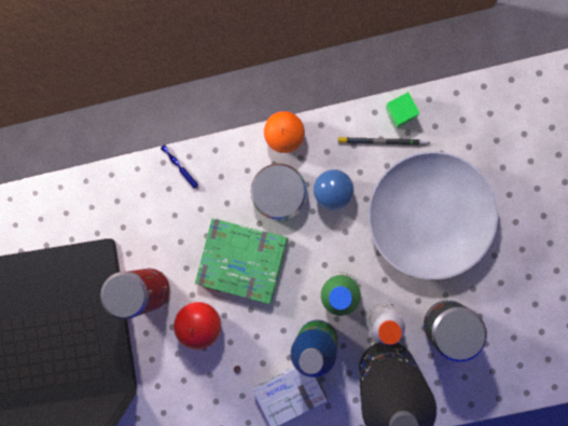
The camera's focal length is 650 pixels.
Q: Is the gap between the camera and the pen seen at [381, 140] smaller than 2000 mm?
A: Yes
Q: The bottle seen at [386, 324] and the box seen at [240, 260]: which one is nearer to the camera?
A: bottle
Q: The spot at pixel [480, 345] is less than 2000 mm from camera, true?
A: Yes
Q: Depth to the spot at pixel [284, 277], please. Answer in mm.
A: 1007
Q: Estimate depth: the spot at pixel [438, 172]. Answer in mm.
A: 978
